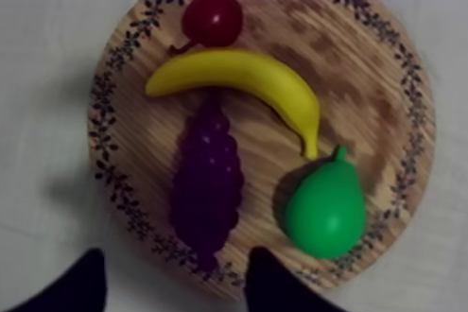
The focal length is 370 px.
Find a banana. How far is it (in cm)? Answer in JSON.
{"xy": [244, 71], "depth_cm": 26.4}
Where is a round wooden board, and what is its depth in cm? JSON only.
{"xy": [337, 39], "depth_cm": 28.2}
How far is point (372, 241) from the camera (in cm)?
28.9
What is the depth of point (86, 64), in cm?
31.3
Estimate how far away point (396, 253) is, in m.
0.295
